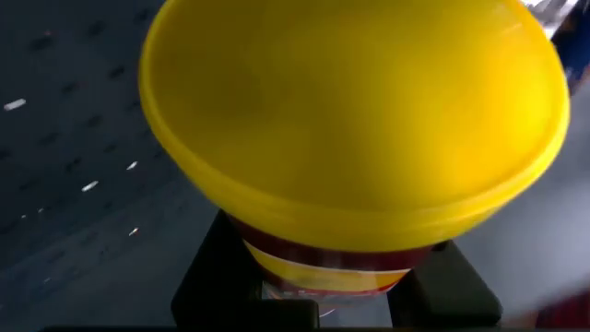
**what is distance of the point at 65,246 to the camera
Measure in inches. Just the number.**
9.1

**does the point at 28,88 sit further than 8.9in away from the lens**
no

**the depth at the point at 581,146? Measure in inches. Just the number.**
13.5

**What's the depth of the point at 574,195 in this frame? Measure in inches. Just the number.**
11.8

